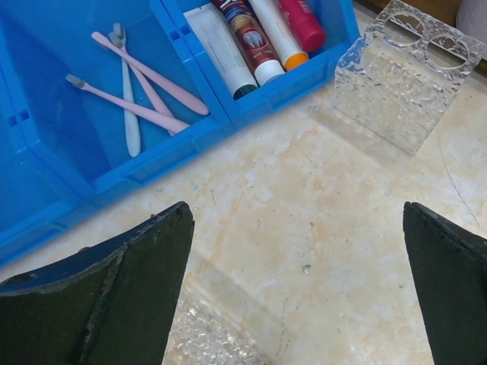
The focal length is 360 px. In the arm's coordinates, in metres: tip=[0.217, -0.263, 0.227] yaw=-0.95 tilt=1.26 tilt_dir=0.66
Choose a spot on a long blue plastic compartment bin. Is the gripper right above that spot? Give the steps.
Long blue plastic compartment bin: pixel (37, 165)
Spot straight below the gripper: (324, 270)
Gap right in the picture ≈ -0.230 m
Gap up in the picture ≈ 0.074 m
Picture right, in the arm's axes = (cos(yaw), sin(yaw)) = (cos(-0.95), sin(-0.95)) = (0.582, -0.813)
Picture up, in the arm's axes = (-sin(yaw), cos(yaw)) = (0.813, 0.582)
Move = gap right · picture right + gap up · picture up = -0.230 · (0.582, -0.813) + 0.074 · (0.813, 0.582) = (-0.074, 0.230) m
New position = tip + move = (0.217, -0.263) + (-0.074, 0.230) = (0.143, -0.033) m
Length of the move = √((-0.074)² + 0.230²) = 0.242 m
Lined up (within 0.02 m)? 0.242 ≥ 0.02, so no
